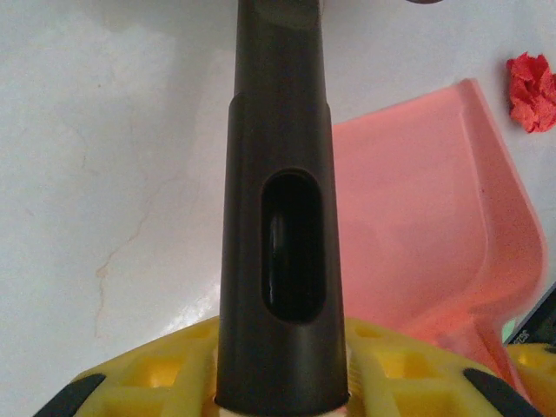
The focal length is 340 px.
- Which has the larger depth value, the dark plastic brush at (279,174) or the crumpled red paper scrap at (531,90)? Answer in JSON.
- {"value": "crumpled red paper scrap"}
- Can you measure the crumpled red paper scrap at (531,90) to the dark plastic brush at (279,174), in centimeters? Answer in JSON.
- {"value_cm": 21.4}
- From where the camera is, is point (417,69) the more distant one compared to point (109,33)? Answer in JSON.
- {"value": true}
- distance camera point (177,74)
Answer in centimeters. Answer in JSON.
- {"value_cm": 13.7}
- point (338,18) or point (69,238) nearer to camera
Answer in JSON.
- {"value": "point (69,238)"}
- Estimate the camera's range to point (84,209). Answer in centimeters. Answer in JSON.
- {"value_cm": 13.4}
